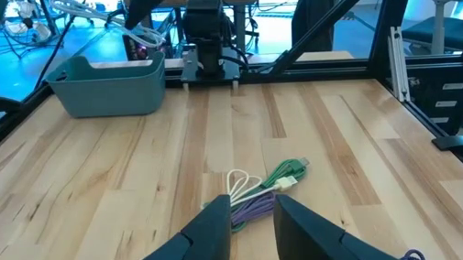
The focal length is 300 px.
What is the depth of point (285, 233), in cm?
9.0
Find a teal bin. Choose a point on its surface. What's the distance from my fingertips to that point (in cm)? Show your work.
Where the fingertips would meet: pixel (254, 210), depth ≈ 11.0 cm
Teal bin: pixel (111, 91), depth ≈ 54.1 cm
Forward = object depth − fingertip depth = 54.1 − 11.0 = 43.1 cm
Right of the fingertips ≈ -22.1 cm
Down from the fingertips ≈ -14.3 cm
Straight-line distance = √(forward² + right² + down²) = √(43.1² + (-22.1)² + (-14.3)²) = 50.5 cm
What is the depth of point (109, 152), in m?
0.48
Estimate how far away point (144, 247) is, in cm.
33.2
